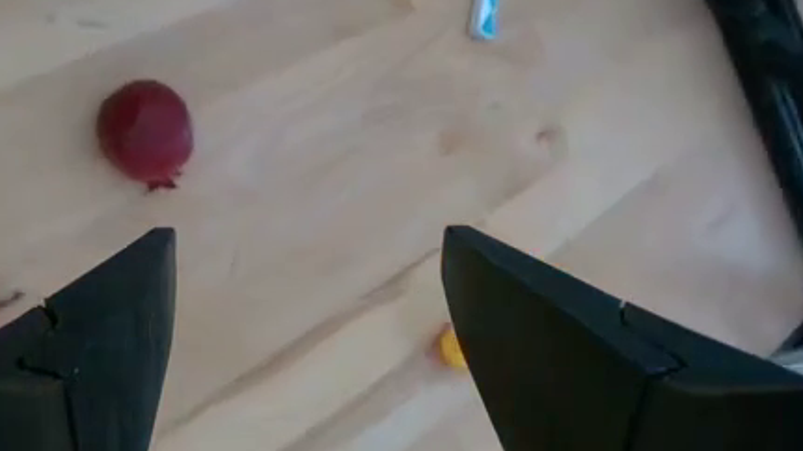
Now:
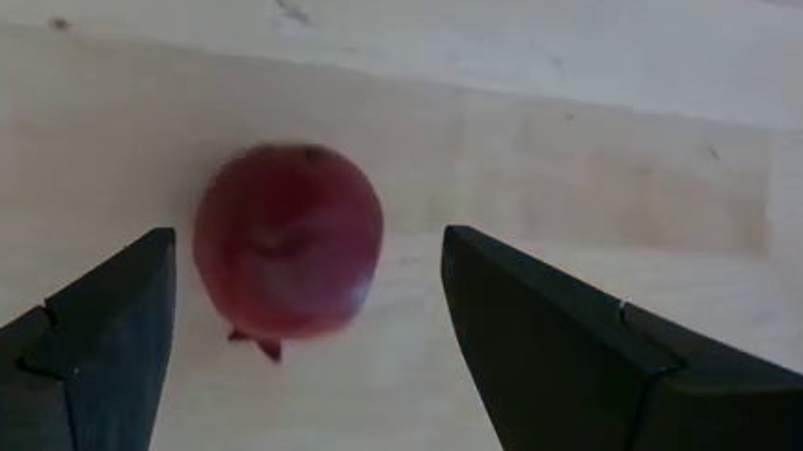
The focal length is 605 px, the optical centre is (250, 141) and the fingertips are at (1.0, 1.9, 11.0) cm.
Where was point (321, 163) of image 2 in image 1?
[136, 87]
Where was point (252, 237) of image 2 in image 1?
[123, 135]
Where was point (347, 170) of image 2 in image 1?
[147, 84]
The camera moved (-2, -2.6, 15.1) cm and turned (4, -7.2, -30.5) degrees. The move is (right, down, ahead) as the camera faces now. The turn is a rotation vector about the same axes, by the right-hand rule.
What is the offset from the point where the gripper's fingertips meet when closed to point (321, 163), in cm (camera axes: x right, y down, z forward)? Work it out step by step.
Match in image 1: (136, 87)
Lens distortion: small
With the camera's turn undone = (136, 87) rotated by (-4, 7.2, 30.5) degrees = (242, 98)
Disparity in x = 242 - 321 = -79 px
Pixels from centre = 242 - 250 = -8 px
Depth = (focal length × move right - pixels from centre × move ahead) / disparity = (605 × (-2) - (-8) × 15.1) / (-79) = (-1210 - (-120.8)) / (-79) = -1089.2 / (-79) = 13.8 cm
Right of the camera = (x - centre x) × depth / focal length = (321 - 250) × 13.8 / 605 = 1.6 cm
Down from the camera = (y - centre y) × depth / focal length = (163 - 141) × 13.8 / 605 = 0.5 cm
Offset = (right, down, depth) - fingertips = (1.6, 0.5, 13.8) - (1.0, 1.9, 11.0) = (0.6, -1.4, 2.8) cm
Would the fingertips close on that exact spot? no
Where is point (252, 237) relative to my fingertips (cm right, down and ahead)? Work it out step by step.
Match in image 1: (123, 135)
Lens distortion: small
With the camera's turn undone = (123, 135) rotated by (-4, 7.2, 30.5) degrees = (207, 132)
Disparity in y = 132 - 237 = -105 px
Pixels from centre = 132 - 141 = -9 px
Depth = (focal length × move down - pixels from centre × move ahead) / disparity = (605 × (-2.6) - (-9) × 15.1) / (-105) = (-1573 - (-135.9)) / (-105) = -1437.1 / (-105) = 13.7 cm
Right of the camera = (x - centre x) × depth / focal length = (252 - 250) × 13.7 / 605 = 0.0 cm
Down from the camera = (y - centre y) × depth / focal length = (237 - 141) × 13.7 / 605 = 2.2 cm
Offset = (right, down, depth) - fingertips = (0.0, 2.2, 13.7) - (1.0, 1.9, 11.0) = (-1.0, 0.3, 2.7) cm
Would the fingertips close on that exact spot? no
